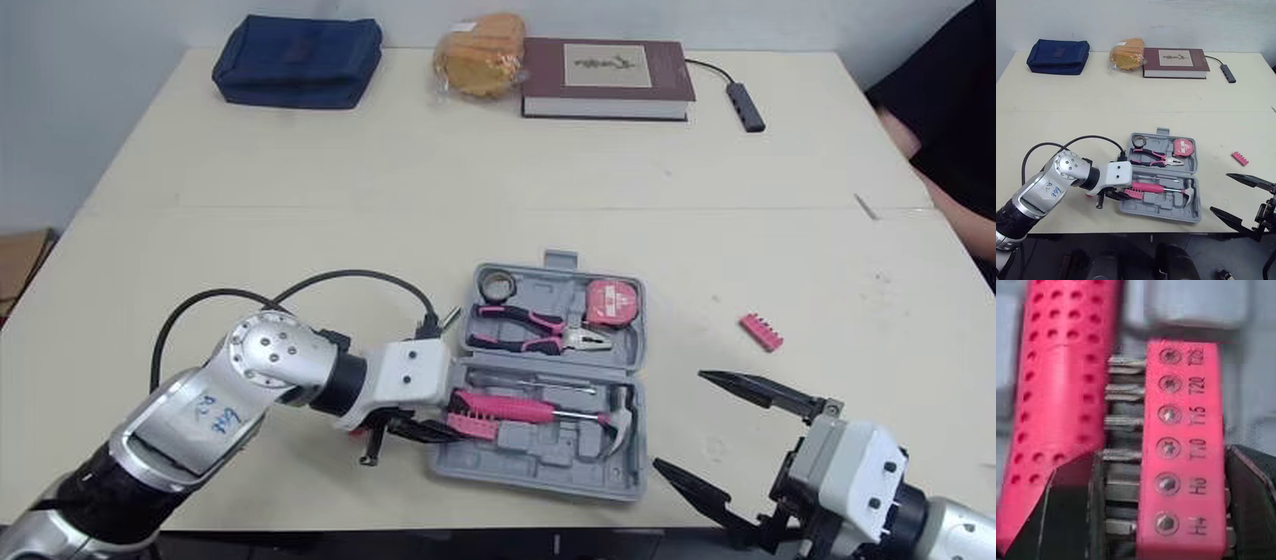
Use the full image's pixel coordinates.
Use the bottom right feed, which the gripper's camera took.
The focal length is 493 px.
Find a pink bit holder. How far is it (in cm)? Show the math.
Location: (1185, 450)
Endpoints: (1142, 453), (1224, 453)
Apparent size = 1224 − 1142 = 82 px
Physical size ≈ 1.6 cm
Distance = focal length × physical size ÷ apparent size = 493 × 1.6 ÷ 82 = 9.6 cm
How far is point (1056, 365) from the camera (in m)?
0.102
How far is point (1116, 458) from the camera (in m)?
0.100
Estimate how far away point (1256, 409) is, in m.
0.121
